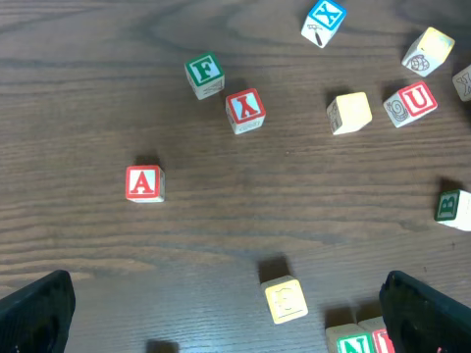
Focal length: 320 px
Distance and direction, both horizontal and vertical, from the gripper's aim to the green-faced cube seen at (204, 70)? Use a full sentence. Getting the TCP in line with the green-faced cube seen at (204, 70) takes 1.9 centimeters left and 3.0 centimeters up.
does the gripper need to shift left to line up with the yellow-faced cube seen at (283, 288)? no
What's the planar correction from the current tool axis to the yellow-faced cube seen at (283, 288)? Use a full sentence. The alignment correction needed for the yellow-faced cube seen at (283, 288) in the gripper's frame is 5.0 centimeters right and 13.2 centimeters down.
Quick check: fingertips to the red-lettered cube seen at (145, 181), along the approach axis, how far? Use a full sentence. Measured along the approach axis, the fingertips are short of the red-lettered cube seen at (145, 181) by 18.3 centimeters.
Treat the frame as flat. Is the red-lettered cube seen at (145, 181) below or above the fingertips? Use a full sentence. The red-lettered cube seen at (145, 181) appears above the fingertips in the frame.
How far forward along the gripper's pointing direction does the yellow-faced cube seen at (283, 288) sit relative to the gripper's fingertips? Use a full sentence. Along the gripper's pointing direction, the yellow-faced cube seen at (283, 288) lies ahead of the fingertips by 13.0 centimeters.
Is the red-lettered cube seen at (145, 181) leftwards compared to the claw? yes
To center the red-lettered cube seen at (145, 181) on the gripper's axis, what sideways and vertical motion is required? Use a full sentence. Aligning the claw with the red-lettered cube seen at (145, 181) in the end effector's frame takes 7.0 centimeters left and 5.7 centimeters down.
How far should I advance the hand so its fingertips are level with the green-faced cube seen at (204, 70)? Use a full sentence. In the gripper's forward direction, the gap from the tips to the green-faced cube seen at (204, 70) measures 25.0 centimeters.
